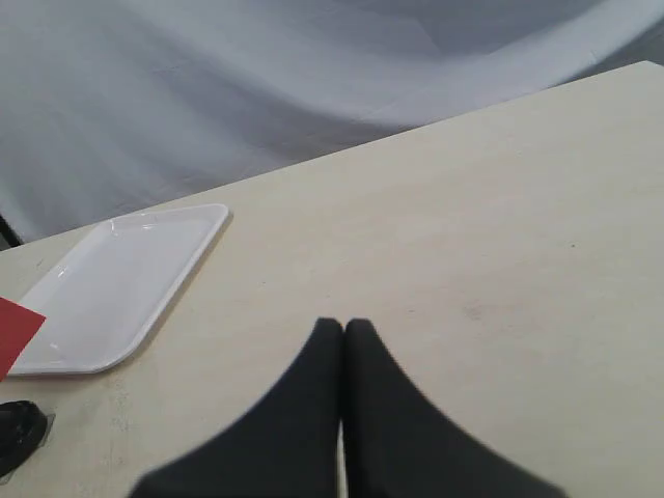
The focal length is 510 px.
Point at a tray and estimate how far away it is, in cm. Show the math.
Position in the image: (120, 286)
Edge pixels: (27, 376), (198, 205)
Apparent span = √((198 − 27)² + (376 − 205)²) = 242 px
Real span ≈ 27.5 cm
Depth = focal length × real span ÷ apparent span = 510 × 27.5 ÷ 242 = 58.0 cm
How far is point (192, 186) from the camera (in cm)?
128.0
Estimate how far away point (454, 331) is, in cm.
37.5
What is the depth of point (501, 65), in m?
1.21
